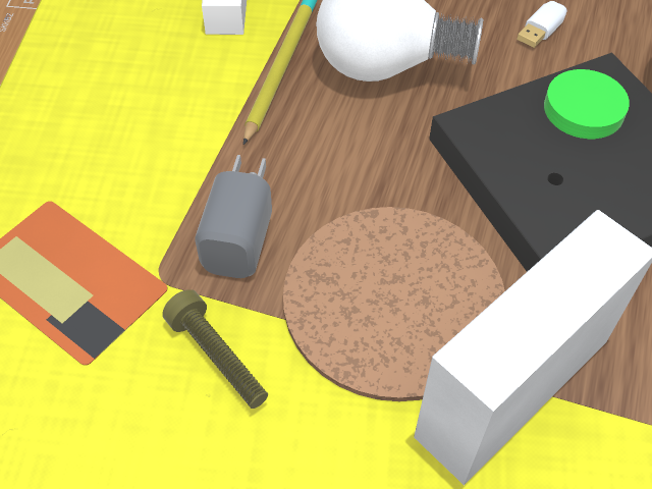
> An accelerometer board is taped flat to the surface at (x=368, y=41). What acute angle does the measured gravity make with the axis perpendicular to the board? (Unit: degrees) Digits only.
64
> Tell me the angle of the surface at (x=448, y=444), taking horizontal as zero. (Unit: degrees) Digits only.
90
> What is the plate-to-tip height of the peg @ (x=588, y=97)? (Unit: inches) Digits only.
0.4
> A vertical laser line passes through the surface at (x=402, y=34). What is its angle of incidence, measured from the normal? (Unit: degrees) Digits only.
60
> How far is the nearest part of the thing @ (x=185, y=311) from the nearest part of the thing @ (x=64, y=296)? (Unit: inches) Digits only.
0.5
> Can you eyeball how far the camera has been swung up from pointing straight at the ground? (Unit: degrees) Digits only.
35
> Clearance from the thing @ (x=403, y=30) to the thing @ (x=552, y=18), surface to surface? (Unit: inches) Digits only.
1.6
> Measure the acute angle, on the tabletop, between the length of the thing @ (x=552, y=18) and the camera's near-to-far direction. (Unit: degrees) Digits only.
38
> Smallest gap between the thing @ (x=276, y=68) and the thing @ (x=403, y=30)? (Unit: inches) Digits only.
0.8
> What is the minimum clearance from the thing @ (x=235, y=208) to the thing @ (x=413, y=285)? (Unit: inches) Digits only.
0.6
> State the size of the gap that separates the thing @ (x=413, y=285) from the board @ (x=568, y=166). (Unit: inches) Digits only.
0.5
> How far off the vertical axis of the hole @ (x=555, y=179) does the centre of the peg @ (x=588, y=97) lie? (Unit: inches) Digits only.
2.1
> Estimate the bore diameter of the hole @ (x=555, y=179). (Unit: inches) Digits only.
0.3
